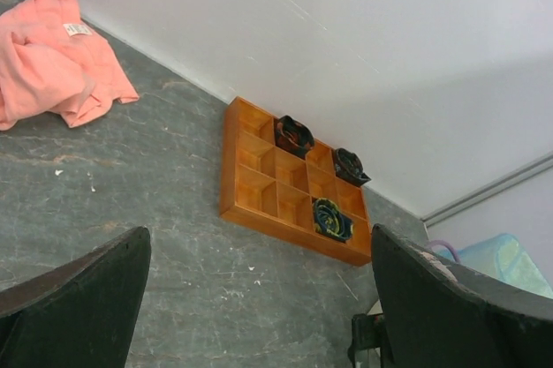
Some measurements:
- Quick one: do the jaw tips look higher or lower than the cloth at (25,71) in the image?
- The jaw tips are lower in the image.
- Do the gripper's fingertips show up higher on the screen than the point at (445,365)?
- Yes.
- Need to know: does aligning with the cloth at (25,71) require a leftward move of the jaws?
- yes
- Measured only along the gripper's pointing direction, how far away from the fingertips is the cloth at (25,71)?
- About 0.300 m along the axis.
